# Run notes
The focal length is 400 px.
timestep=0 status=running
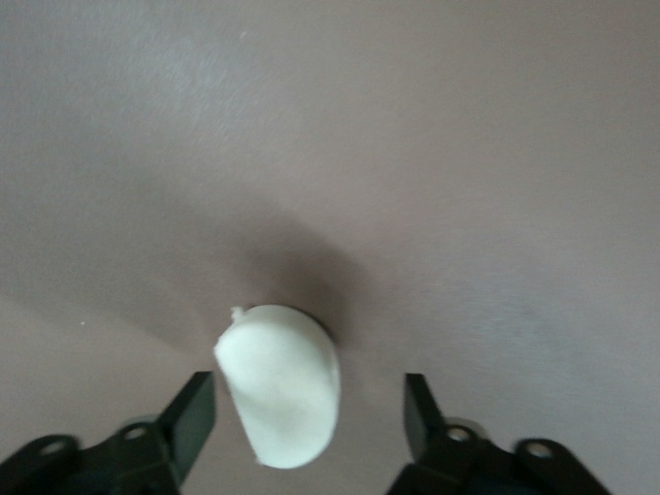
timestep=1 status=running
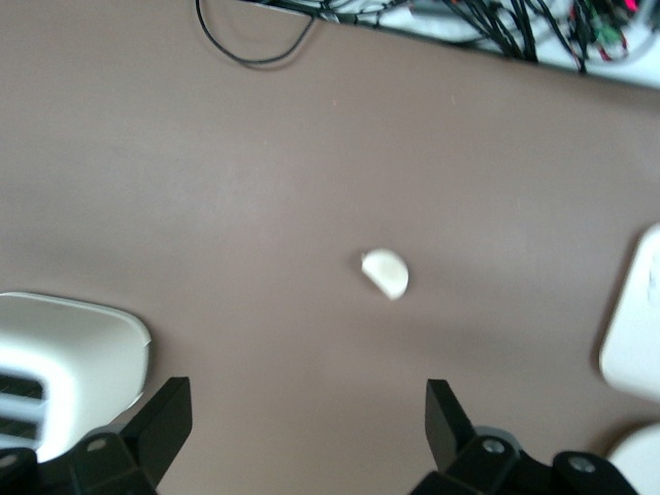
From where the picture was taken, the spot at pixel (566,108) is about 523 millimeters away.
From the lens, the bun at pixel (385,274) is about 509 millimeters away.
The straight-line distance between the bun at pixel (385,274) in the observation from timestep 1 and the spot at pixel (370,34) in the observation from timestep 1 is 312 millimeters.
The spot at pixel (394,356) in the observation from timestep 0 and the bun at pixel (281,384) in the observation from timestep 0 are 58 millimeters apart.
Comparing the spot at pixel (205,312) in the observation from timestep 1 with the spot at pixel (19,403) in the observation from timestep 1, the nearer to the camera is the spot at pixel (19,403) in the observation from timestep 1.
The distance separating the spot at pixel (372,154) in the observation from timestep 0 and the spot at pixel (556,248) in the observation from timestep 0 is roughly 95 millimeters.
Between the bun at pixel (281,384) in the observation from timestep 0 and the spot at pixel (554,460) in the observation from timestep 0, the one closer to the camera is the spot at pixel (554,460) in the observation from timestep 0.
